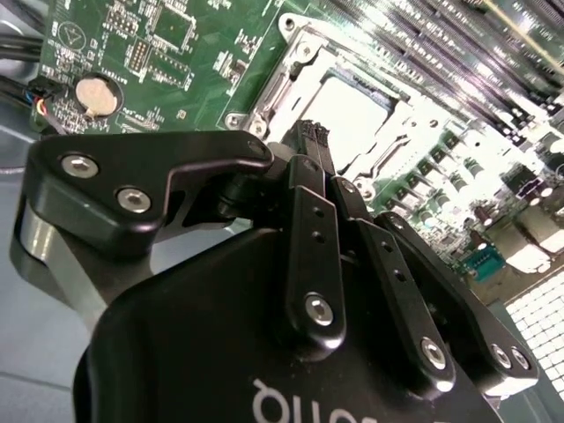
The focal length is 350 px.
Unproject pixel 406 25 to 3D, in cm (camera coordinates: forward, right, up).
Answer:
(15.9, 5.8, 8.5)

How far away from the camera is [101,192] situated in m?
0.072

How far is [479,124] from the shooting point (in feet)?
0.630

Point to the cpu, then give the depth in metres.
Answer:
[352, 118], 0.182 metres

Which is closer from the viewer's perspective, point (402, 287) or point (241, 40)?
point (402, 287)

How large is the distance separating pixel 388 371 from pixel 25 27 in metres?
0.223

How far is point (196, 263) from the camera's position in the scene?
0.075 m

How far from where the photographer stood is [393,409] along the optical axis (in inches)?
2.60

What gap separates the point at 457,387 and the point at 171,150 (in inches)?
3.59

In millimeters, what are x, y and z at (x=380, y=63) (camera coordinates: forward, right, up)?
(170, 49, 72)

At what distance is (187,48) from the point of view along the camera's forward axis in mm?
167

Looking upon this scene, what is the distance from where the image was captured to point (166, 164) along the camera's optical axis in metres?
0.088

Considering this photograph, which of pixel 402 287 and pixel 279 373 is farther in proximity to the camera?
pixel 402 287

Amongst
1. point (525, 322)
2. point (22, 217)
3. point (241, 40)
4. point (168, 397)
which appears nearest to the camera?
point (168, 397)

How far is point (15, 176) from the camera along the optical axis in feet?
0.554

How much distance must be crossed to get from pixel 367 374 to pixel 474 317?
47 millimetres

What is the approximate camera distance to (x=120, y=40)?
16.5 cm

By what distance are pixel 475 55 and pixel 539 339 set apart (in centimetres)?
16.9
